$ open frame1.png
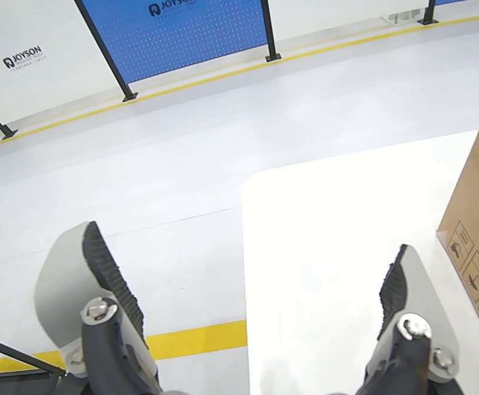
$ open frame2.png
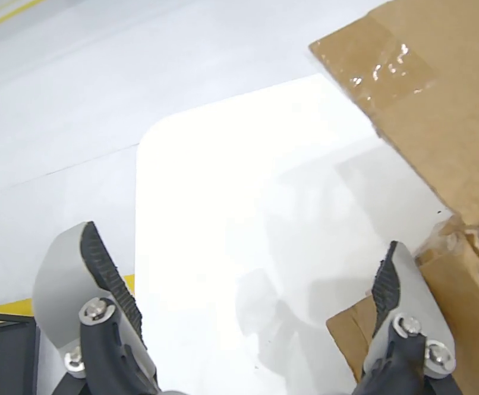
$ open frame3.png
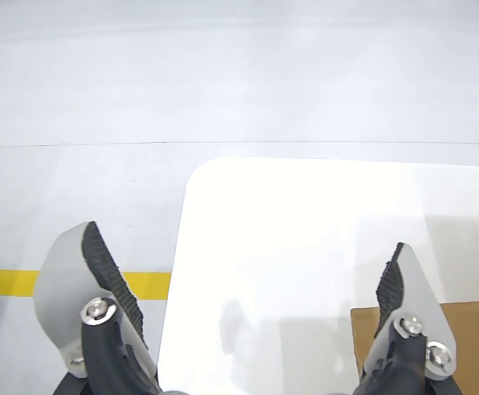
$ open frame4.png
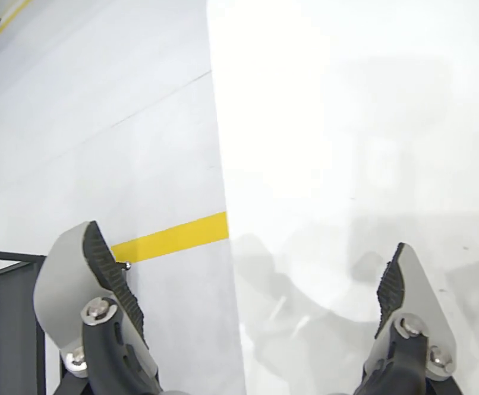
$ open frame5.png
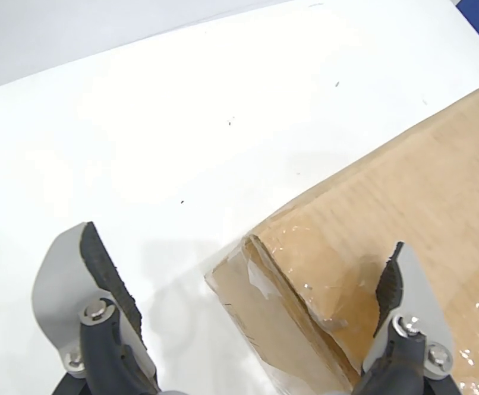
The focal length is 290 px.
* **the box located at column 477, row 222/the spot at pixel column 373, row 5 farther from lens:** spot at pixel column 373, row 5
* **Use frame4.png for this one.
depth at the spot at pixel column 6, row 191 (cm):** 179
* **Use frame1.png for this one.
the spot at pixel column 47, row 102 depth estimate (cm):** 294
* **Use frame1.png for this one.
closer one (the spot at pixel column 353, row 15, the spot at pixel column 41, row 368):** spot at pixel column 41, row 368
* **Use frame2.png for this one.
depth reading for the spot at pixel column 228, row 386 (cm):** 21
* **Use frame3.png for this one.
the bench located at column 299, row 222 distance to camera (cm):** 33
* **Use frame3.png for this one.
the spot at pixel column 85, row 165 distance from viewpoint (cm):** 127
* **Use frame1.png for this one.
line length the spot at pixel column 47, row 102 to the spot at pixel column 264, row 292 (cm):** 341
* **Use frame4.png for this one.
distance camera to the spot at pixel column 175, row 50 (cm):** 135
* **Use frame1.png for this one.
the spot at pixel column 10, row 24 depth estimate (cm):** 249
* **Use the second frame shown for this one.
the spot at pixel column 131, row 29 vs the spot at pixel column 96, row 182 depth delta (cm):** 44
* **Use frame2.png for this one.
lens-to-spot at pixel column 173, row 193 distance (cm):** 31
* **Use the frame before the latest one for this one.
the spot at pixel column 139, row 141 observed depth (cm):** 131
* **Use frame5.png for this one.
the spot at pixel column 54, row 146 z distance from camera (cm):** 28
